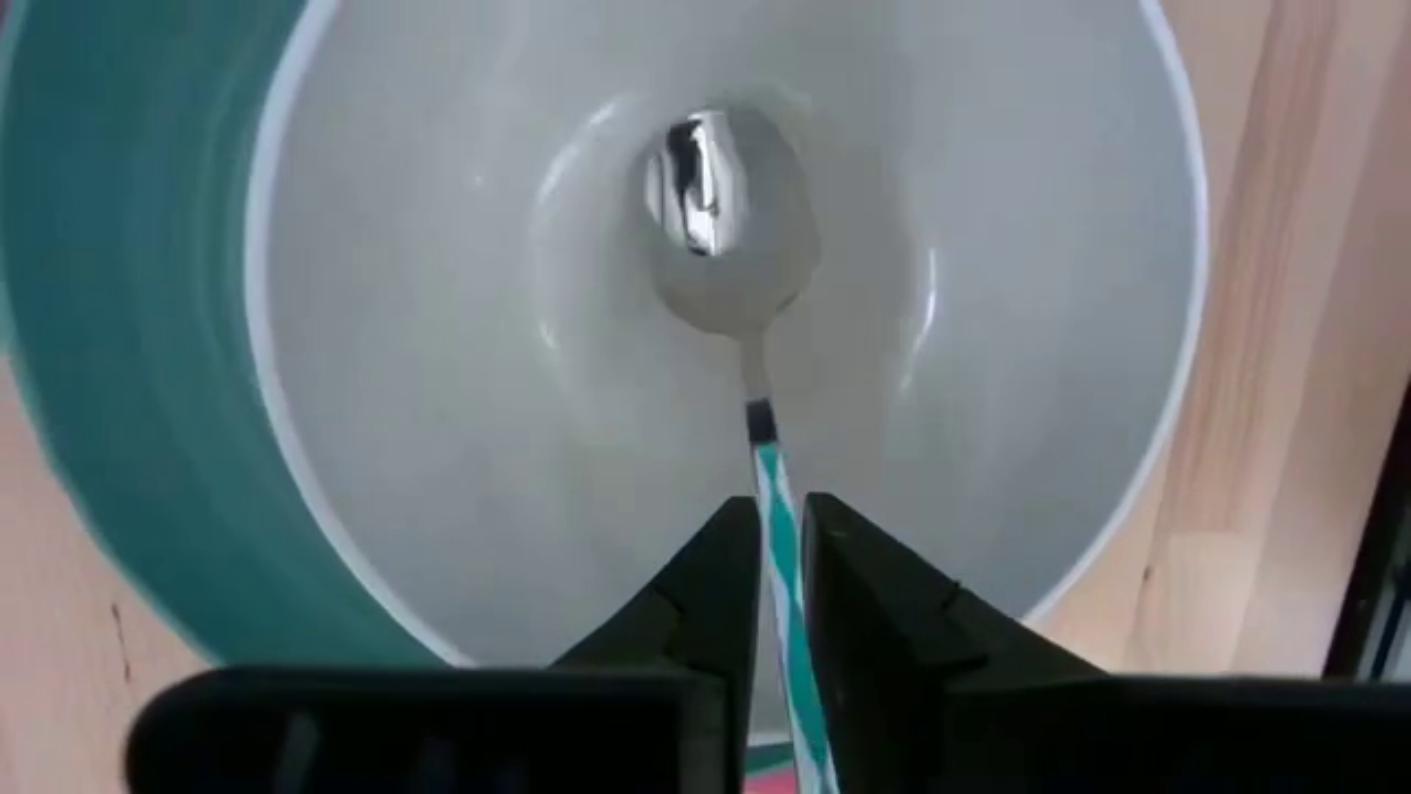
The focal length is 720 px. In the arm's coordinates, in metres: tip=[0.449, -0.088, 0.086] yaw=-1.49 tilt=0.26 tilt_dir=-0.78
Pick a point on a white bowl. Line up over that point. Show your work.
White bowl: pixel (982, 279)
Spot straight below the gripper: (704, 437)
Error right in the picture ≈ 0.060 m
Error up in the picture ≈ 0.037 m
Picture right, in the arm's axes = (cos(yaw), sin(yaw)) = (cos(-1.49), sin(-1.49)) = (0.081, -0.997)
Picture up, in the arm's axes = (-sin(yaw), cos(yaw)) = (0.997, 0.081)
Move = error right × picture right + error up × picture up = 0.060 × (0.081, -0.997) + 0.037 × (0.997, 0.081) = (0.042, -0.057) m
New position = tip + move = (0.449, -0.088) + (0.042, -0.057) = (0.491, -0.145) m
Length of the move = √(0.042² + (-0.057)²) = 0.071 m
Lined up before the move (within 0.02 m)? 0.071 ≥ 0.02, so no
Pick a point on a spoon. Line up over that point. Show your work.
Spoon: pixel (717, 206)
Spot straight below the gripper: (704, 437)
Error right in the picture ≈ 0.003 m
Error up in the picture ≈ 0.053 m
Picture right, in the arm's axes = (cos(yaw), sin(yaw)) = (cos(-1.49), sin(-1.49)) = (0.081, -0.997)
Picture up, in the arm's axes = (-sin(yaw), cos(yaw)) = (0.997, 0.081)
Move = error right × picture right + error up × picture up = 0.003 × (0.081, -0.997) + 0.053 × (0.997, 0.081) = (0.053, 0.001) m
New position = tip + move = (0.449, -0.088) + (0.053, 0.001) = (0.502, -0.087) m
Length of the move = √(0.053² + 0.001²) = 0.053 m
Lined up before the move (within 0.02 m)? 0.053 ≥ 0.02, so no
